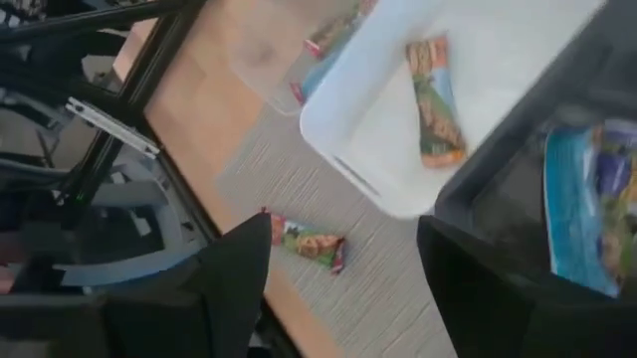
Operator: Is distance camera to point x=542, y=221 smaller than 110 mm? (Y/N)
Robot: N.
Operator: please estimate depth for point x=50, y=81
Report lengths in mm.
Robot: Approximately 510 mm.
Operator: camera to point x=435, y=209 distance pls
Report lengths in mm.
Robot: Approximately 204 mm.
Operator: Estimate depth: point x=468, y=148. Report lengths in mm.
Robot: Approximately 277 mm.
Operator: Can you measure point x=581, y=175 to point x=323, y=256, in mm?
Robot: Approximately 211 mm.
